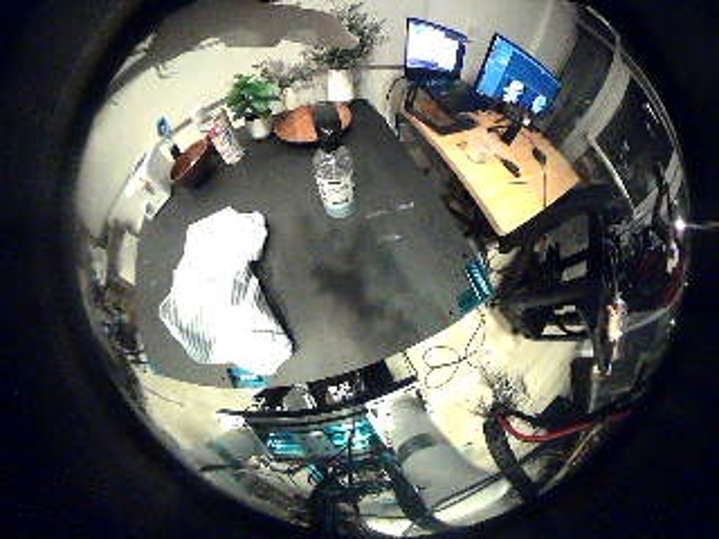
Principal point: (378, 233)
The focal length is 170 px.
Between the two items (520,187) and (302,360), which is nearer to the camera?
(302,360)

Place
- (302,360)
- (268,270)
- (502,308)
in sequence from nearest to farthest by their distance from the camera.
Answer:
(302,360) → (268,270) → (502,308)

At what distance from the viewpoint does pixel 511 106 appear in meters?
0.793

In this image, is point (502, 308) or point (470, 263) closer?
point (470, 263)

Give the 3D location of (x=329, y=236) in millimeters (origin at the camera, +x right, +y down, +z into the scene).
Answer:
(-109, 19, 347)

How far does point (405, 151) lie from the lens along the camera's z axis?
49.2 cm

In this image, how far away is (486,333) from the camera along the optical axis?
0.988 m

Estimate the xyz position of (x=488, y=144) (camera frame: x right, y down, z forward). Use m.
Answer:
(0.377, -0.292, 0.492)

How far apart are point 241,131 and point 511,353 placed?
217.2 cm

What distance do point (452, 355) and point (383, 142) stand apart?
51.36 inches

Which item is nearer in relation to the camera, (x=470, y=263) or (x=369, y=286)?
(x=369, y=286)

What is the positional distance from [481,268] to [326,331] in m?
0.358

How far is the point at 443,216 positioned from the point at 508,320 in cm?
131.9

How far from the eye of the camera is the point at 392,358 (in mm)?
897

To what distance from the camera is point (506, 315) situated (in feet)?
3.441

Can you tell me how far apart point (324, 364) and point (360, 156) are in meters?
0.506

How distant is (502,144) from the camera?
0.638 m

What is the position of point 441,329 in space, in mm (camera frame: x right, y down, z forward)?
(116, 194, 283)

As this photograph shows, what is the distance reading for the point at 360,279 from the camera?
0.314 meters

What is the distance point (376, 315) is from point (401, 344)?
7.1 cm

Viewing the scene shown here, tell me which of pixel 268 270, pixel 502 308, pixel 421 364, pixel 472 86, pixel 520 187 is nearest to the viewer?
pixel 268 270

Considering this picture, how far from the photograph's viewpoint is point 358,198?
15.62 inches

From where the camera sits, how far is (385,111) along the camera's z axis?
0.804 m
